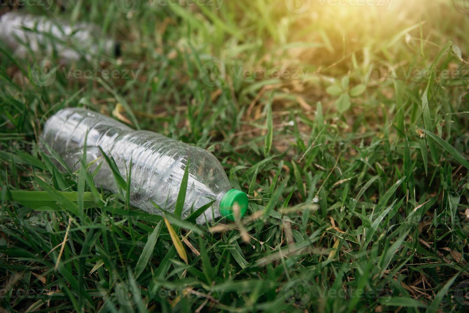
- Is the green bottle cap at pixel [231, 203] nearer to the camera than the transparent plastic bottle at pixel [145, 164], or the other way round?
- That's the green bottle cap.
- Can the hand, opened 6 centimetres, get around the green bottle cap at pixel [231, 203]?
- yes
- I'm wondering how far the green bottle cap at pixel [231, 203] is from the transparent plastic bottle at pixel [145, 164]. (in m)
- Around 0.114 metres.
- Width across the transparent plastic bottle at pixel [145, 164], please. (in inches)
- The transparent plastic bottle at pixel [145, 164]: about 3.0 inches.
